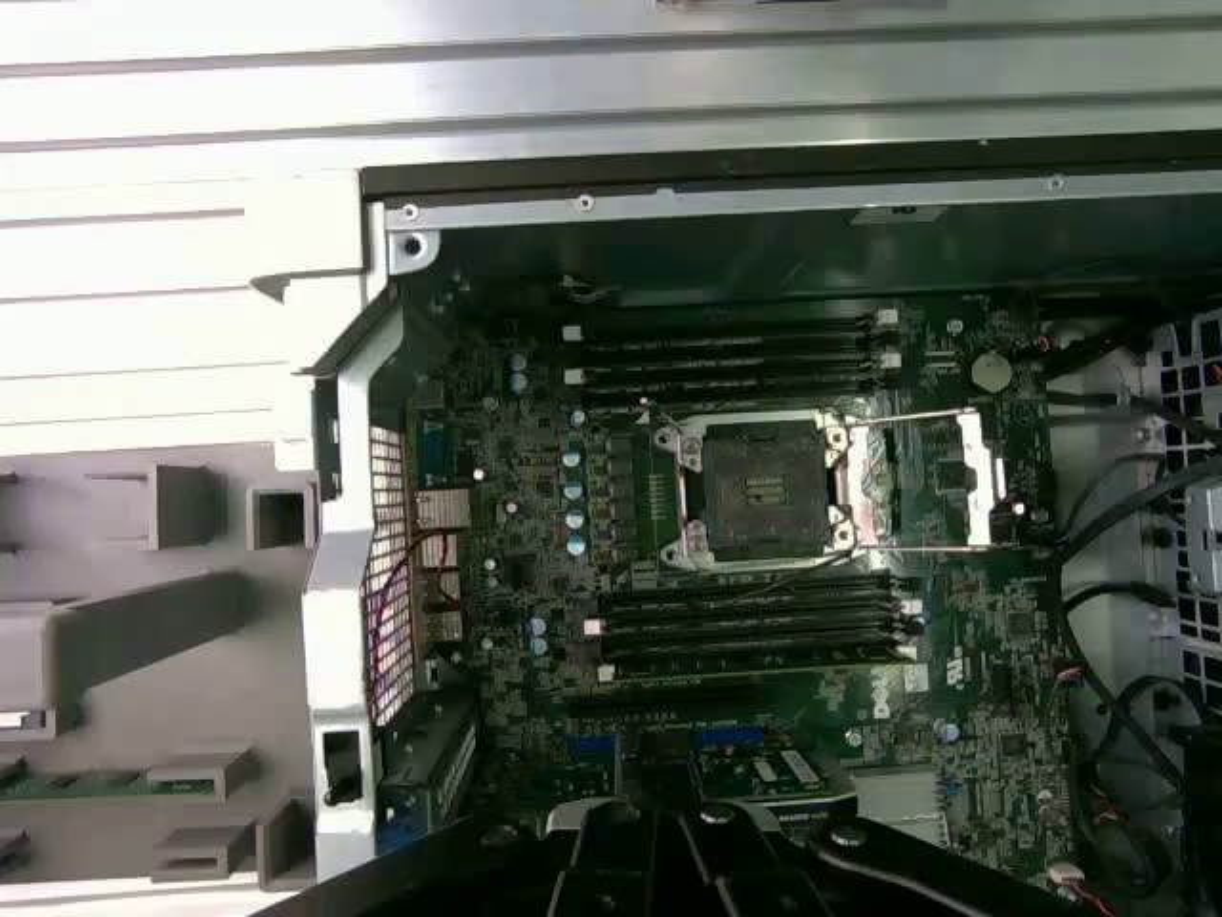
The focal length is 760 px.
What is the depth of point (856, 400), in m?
0.365
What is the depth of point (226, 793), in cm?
34.6
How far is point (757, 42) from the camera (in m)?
0.387
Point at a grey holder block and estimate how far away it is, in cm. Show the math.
Location: (197, 854)
Endpoints: (201, 827), (203, 879)
Apparent span = sqrt((203 - 201)^2 + (879 - 827)^2) = 52 px
Physical span ≈ 2.3 cm
Depth = focal length * physical span / apparent span = 760 * 2.3 / 52 = 33.6 cm
